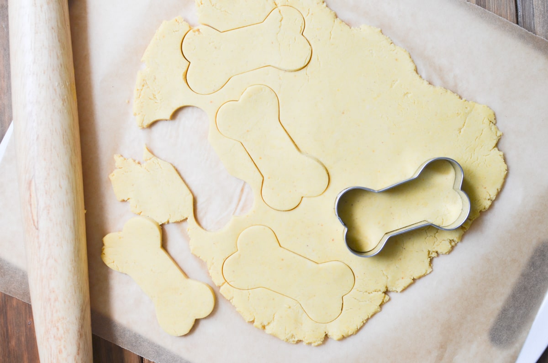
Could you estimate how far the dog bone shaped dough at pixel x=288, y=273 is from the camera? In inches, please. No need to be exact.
Approx. 12 inches
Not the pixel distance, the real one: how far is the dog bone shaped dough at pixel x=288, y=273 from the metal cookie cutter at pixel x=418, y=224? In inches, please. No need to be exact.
Approx. 4 inches
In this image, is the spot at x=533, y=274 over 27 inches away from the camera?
Nope
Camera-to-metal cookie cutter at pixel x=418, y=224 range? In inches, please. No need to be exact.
Approx. 12 inches
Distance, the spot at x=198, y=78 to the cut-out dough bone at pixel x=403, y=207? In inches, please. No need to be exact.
Approx. 6 inches
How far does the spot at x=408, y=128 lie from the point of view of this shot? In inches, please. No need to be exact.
Approx. 12 inches
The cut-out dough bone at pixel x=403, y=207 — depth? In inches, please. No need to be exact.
Approx. 12 inches
